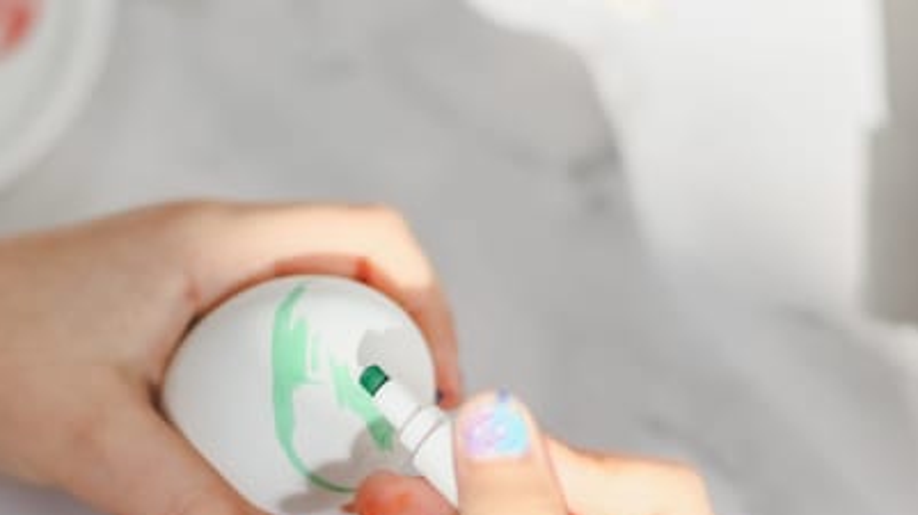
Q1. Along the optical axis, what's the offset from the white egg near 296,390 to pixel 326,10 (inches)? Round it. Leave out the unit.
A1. 4

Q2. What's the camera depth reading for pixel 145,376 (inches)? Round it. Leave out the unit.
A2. 18

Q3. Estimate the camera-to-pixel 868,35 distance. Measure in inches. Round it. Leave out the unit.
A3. 21

